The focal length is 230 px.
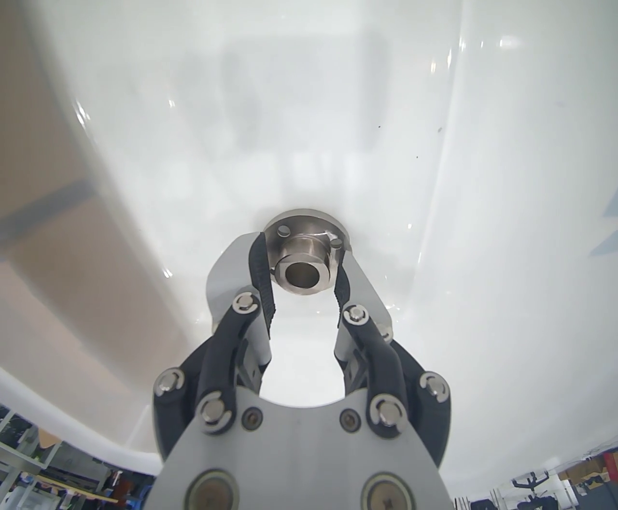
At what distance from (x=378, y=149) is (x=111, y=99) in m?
0.141

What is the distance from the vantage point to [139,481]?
2791mm

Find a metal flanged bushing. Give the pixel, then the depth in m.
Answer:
[309, 219], 0.135 m

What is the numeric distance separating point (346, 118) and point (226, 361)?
118 mm

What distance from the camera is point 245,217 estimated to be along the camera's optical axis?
14.5cm

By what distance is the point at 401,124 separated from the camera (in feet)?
0.369

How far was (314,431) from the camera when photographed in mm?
57

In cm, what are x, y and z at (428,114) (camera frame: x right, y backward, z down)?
(6.2, -10.9, -7.0)

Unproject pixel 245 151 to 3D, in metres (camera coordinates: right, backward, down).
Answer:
(-0.030, -0.123, -0.057)

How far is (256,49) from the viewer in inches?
3.86

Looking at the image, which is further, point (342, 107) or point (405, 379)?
point (342, 107)

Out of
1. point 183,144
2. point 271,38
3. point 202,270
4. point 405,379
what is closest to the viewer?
point 405,379

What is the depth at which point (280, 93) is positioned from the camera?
10.8 centimetres

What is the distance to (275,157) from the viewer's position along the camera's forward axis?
12.4cm

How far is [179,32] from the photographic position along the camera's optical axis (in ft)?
0.315

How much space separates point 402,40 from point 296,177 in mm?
76

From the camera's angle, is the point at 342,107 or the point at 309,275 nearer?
the point at 342,107
